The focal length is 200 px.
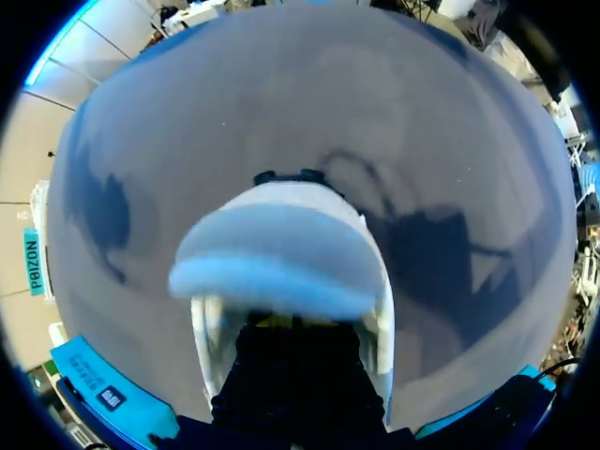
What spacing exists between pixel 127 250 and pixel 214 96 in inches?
7.75

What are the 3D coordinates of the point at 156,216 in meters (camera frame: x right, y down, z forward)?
(-0.142, -0.014, 0.161)

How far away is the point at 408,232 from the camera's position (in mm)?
141

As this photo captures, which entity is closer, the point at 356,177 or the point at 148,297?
the point at 356,177

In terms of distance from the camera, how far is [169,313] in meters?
0.163

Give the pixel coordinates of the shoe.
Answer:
(383, 342)

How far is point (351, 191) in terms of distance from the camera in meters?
0.145

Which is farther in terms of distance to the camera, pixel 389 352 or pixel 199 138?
pixel 199 138

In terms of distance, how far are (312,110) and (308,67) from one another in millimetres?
58

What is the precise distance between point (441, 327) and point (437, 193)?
0.419 feet

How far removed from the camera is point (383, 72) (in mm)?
139

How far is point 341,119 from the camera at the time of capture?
0.473 feet

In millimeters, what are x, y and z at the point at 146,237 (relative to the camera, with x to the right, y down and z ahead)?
(-159, 8, 163)

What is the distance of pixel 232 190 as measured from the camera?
0.502ft

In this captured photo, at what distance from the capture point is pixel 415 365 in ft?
0.461

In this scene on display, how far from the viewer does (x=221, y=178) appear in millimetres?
154

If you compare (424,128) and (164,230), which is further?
(164,230)

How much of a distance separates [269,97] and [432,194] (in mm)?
166
